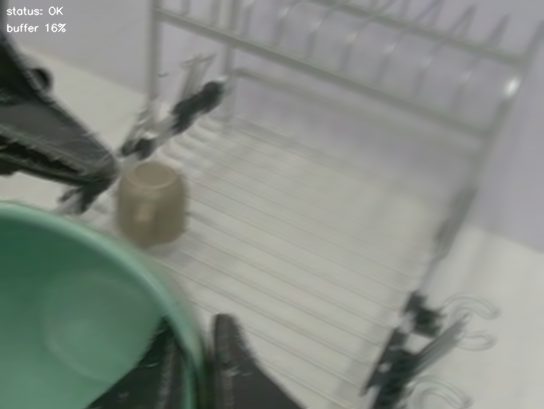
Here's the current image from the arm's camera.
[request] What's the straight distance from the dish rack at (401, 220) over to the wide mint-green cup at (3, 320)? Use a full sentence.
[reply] The wide mint-green cup at (3, 320) lies at a distance from the dish rack at (401, 220) of about 22.3 inches.
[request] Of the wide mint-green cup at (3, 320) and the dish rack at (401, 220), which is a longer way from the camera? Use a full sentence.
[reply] Between the wide mint-green cup at (3, 320) and the dish rack at (401, 220), the more distant from the lens is the dish rack.
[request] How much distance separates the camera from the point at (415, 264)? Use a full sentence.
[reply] Measured from the camera, the point at (415, 264) is 24.8 inches away.
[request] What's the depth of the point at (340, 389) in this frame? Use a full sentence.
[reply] In camera coordinates, the point at (340, 389) has a depth of 19.3 inches.
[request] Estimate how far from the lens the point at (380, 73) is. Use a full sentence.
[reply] The point at (380, 73) sits 25.0 inches from the camera.
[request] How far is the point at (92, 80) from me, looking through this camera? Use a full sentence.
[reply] Along the camera's viewing axis, the point at (92, 80) is 32.4 inches out.
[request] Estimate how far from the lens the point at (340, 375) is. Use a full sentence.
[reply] Looking through the camera, the point at (340, 375) is about 19.7 inches away.
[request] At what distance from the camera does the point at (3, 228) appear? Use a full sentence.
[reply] The camera sees the point at (3, 228) at a depth of 5.3 inches.
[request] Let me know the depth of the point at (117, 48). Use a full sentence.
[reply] The point at (117, 48) is at a depth of 31.3 inches.
